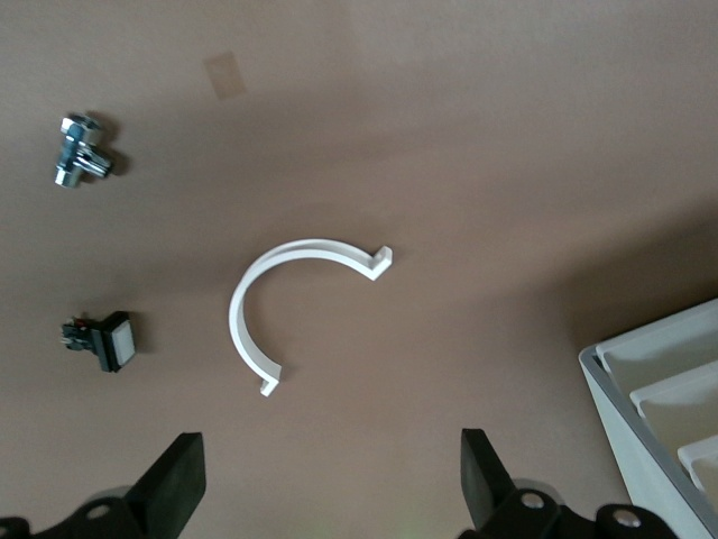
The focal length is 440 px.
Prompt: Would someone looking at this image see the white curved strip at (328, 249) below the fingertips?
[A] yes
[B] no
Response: [B]

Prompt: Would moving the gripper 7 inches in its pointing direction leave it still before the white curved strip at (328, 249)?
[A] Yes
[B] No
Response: [A]

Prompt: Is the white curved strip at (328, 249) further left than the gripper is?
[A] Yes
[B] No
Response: [A]

